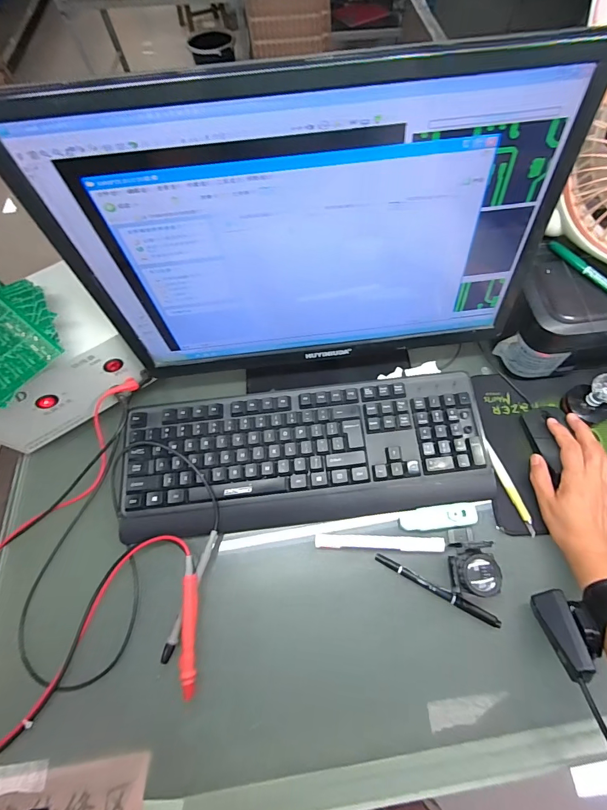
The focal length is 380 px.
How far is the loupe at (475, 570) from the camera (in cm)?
40.2
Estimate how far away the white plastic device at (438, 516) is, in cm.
44.1
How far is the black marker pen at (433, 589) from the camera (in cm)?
41.1
